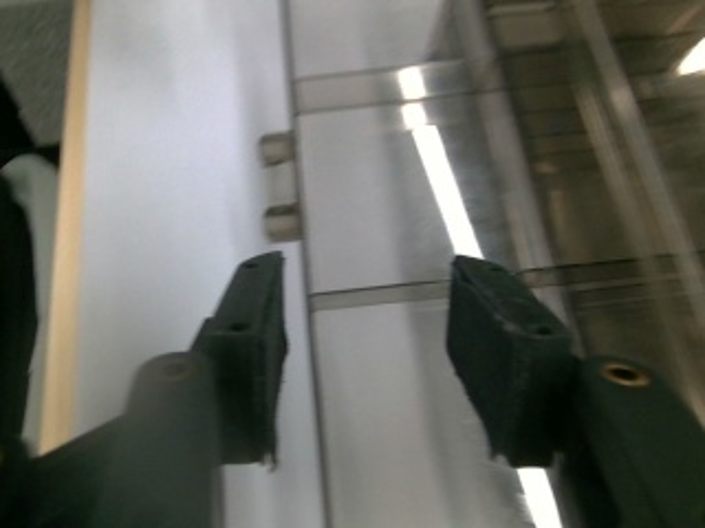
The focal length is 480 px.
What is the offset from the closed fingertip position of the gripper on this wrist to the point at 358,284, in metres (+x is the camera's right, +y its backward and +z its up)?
(0.000, -0.103, -0.001)

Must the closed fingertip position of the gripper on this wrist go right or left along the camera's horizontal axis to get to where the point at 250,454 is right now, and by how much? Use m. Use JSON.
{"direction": "left", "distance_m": 0.020}

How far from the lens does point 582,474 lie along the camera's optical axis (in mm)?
69

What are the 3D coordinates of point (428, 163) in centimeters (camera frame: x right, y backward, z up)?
(3.7, -23.7, 4.9)

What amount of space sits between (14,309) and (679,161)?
0.382 metres

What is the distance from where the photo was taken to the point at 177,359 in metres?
0.073

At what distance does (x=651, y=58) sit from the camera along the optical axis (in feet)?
0.817

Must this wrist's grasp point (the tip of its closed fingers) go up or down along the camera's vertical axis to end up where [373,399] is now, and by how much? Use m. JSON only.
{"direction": "down", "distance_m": 0.048}

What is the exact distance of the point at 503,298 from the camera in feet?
0.286

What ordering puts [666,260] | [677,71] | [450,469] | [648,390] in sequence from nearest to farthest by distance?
[648,390] < [450,469] < [666,260] < [677,71]

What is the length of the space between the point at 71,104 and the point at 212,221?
11.0 centimetres

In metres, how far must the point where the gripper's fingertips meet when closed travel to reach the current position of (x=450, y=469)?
0.114

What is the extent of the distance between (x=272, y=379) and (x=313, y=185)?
0.157m

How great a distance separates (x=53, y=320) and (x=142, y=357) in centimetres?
4.9

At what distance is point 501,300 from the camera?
8.6 cm

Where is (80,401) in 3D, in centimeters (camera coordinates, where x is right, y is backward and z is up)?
(-11.5, -19.4, -5.8)

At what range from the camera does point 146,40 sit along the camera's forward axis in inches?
10.08

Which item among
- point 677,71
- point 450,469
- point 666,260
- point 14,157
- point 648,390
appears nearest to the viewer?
point 648,390

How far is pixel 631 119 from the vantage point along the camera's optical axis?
0.783 ft

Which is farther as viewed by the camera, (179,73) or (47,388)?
(179,73)

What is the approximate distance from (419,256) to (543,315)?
0.462 ft

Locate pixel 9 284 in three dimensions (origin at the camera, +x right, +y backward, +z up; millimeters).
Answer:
(-223, -296, -14)

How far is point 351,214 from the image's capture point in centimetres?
22.7

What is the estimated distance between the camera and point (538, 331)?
77mm

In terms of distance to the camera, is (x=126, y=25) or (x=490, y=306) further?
(x=126, y=25)

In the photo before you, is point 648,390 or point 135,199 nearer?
point 648,390

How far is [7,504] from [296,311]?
0.161m
